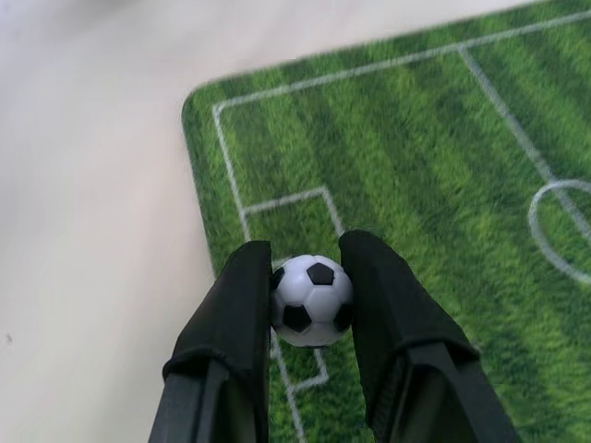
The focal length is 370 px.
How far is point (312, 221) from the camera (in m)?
0.134
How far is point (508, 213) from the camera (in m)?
0.129
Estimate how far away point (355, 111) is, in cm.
15.2
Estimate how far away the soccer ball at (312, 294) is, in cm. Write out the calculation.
Actual span ≈ 2.1 cm
Edges: (312, 255), (312, 347)
Span in the image = 347 − 255 = 92 px
Depth = focal length × actual span / span in the image = 370 × 2.1 / 92 = 8.4 cm
